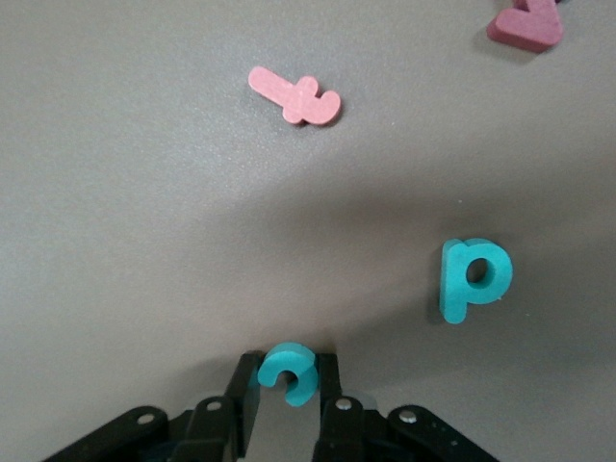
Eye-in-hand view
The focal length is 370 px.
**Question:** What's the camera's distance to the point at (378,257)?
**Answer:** 145 mm

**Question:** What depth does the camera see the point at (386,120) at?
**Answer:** 136 mm

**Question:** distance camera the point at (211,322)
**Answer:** 155 mm

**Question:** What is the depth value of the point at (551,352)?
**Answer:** 148 mm

